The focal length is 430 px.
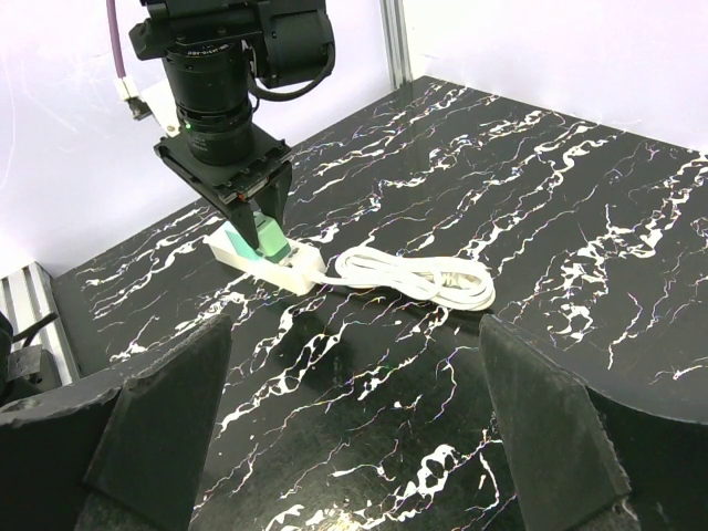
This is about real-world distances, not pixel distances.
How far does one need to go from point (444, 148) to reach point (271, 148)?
1.130ft

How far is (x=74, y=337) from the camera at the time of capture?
20.36 inches

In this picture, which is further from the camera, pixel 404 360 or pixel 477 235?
pixel 477 235

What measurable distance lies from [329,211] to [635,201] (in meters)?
0.376

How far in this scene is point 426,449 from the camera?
13.76 inches

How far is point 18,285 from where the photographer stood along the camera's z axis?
1.992 feet

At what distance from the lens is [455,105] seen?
29.13 inches

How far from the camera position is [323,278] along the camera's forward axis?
484 mm

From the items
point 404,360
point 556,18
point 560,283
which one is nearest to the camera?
point 404,360

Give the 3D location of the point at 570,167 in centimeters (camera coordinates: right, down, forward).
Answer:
(27.9, -13.5, 56.7)

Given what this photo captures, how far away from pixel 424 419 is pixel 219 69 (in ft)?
1.033

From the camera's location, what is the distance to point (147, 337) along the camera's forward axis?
493 mm

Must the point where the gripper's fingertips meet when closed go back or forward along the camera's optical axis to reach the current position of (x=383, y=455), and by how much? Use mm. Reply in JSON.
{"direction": "forward", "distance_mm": 204}

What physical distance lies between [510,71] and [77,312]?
0.731 m

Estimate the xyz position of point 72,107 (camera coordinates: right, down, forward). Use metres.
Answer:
(-0.387, -0.220, 0.580)

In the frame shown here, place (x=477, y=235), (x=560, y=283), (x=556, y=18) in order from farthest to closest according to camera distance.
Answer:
1. (x=556, y=18)
2. (x=477, y=235)
3. (x=560, y=283)

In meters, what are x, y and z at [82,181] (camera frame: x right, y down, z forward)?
(-0.406, -0.130, 0.631)

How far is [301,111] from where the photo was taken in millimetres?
794

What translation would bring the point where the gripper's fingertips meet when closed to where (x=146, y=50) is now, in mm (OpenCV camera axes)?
(-135, -161, 127)

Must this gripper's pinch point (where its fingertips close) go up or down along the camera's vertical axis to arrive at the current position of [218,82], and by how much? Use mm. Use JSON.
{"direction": "up", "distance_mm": 153}

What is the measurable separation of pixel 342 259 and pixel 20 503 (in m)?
0.427

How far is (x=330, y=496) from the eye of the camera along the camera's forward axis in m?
0.338

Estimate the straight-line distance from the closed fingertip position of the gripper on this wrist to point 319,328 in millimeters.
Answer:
314

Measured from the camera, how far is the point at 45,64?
543mm

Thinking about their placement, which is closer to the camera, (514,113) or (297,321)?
(297,321)

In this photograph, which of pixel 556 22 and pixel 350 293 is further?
pixel 556 22

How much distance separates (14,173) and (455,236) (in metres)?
0.589
